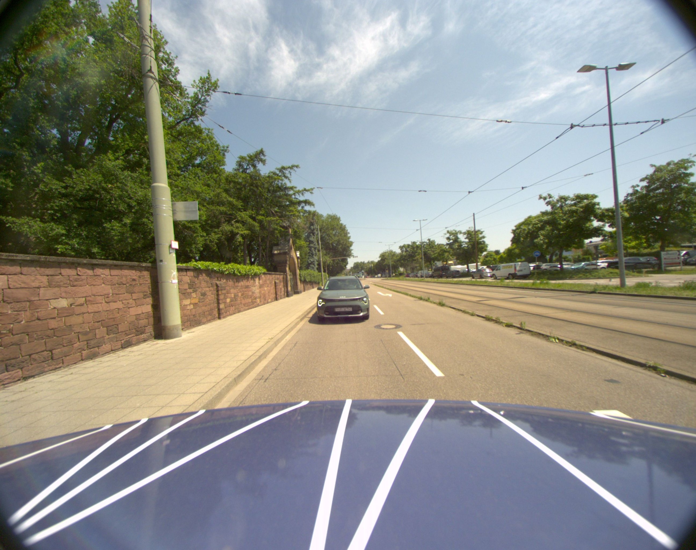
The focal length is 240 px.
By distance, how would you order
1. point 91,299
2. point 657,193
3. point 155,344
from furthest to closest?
1. point 657,193
2. point 155,344
3. point 91,299

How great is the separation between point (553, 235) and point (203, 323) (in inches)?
1339

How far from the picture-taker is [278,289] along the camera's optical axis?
1685 cm

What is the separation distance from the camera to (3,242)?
16.4 metres

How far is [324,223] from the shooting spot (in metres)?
58.1

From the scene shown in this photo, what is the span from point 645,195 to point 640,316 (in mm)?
25779

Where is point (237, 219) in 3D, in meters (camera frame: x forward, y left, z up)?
(17.62, 8.08, 4.20)

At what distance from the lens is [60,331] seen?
4.27m

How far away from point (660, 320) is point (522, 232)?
83.6 ft

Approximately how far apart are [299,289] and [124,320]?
18.4 meters

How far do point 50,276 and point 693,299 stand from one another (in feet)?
55.5

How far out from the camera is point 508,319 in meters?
7.90

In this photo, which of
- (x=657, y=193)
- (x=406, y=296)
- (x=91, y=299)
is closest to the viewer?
(x=91, y=299)

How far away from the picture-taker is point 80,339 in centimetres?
459

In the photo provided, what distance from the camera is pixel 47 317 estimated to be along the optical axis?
4.10 meters

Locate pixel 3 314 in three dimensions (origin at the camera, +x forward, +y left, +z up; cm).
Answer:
(361, 510, -54)

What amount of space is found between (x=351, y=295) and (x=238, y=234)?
1210 cm

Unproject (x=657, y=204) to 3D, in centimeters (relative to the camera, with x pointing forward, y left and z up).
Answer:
(2255, -2842, 675)

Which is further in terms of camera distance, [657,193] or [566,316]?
[657,193]

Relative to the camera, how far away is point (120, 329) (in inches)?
212

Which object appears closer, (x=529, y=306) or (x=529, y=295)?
(x=529, y=306)

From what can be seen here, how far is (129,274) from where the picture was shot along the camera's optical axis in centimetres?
569

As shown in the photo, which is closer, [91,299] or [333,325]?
[91,299]
